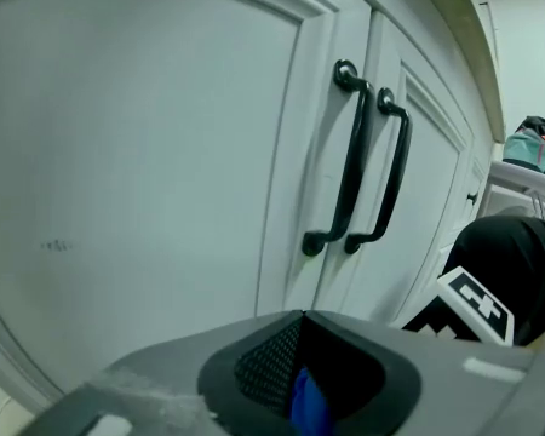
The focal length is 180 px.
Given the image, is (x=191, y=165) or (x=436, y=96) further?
(x=436, y=96)

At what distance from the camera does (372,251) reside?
15.4 cm

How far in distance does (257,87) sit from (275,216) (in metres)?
0.065

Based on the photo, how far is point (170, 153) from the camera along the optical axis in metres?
0.073

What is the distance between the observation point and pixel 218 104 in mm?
73

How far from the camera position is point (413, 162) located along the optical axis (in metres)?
0.139

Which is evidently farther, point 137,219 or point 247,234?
point 247,234

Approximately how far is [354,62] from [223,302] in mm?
166

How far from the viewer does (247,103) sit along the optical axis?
7.7cm

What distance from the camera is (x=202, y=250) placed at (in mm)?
93

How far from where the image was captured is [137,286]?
0.277ft

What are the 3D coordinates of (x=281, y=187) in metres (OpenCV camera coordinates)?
(0.005, -0.016, 0.095)

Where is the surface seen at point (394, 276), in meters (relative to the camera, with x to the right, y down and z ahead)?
(0.156, 0.078, 0.200)

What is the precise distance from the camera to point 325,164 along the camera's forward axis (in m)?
0.098

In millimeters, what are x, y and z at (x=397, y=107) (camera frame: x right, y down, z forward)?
(75, -69, 86)

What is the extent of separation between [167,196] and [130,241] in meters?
0.029

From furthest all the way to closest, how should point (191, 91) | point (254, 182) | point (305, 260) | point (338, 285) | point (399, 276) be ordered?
point (399, 276) → point (338, 285) → point (305, 260) → point (254, 182) → point (191, 91)

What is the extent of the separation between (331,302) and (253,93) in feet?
0.527

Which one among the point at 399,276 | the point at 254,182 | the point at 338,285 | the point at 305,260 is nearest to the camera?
the point at 254,182

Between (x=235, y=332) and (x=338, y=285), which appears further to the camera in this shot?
(x=338, y=285)

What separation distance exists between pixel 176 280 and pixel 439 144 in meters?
0.275

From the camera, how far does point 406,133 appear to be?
0.274ft

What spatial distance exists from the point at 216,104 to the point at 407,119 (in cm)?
10.4
